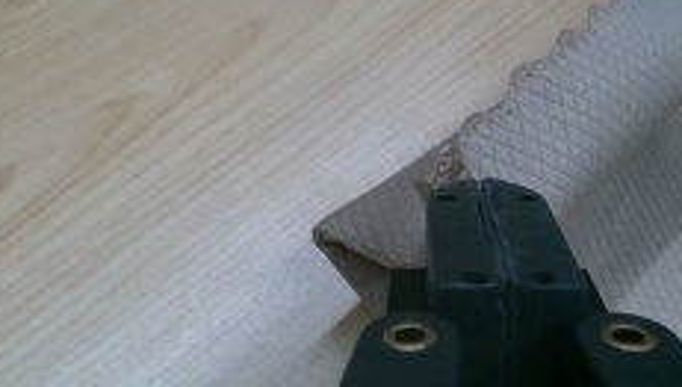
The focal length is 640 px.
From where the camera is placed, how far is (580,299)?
2.81 inches

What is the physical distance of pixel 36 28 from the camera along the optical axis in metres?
0.20

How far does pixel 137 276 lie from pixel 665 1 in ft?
0.46

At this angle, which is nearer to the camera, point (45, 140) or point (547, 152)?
point (547, 152)

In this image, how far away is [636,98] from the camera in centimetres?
11.3

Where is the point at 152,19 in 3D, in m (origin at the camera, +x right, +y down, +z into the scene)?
(-0.059, -0.055, 0.209)

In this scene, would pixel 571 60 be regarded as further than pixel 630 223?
No

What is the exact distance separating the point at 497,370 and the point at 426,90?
13.4 cm

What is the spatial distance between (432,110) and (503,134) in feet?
0.29

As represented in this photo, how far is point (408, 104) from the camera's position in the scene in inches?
7.59

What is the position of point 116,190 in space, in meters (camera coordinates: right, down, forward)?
(-0.058, -0.001, 0.176)

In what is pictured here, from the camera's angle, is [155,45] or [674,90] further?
[155,45]

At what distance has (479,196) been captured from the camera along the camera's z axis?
0.09 m

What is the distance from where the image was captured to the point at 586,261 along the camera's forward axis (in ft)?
0.54

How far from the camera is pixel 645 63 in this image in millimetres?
117

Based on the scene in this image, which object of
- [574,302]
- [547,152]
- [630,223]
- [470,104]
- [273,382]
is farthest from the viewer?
[470,104]

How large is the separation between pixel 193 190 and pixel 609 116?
0.11 metres

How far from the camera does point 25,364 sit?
152 mm

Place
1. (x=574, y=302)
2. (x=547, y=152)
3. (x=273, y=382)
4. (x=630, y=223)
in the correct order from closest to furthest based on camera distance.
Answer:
(x=574, y=302), (x=547, y=152), (x=273, y=382), (x=630, y=223)

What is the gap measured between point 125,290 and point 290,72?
80 mm

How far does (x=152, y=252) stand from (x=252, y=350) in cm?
3.7

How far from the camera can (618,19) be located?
0.409ft

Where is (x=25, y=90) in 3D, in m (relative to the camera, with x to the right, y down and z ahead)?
(-0.089, -0.029, 0.193)
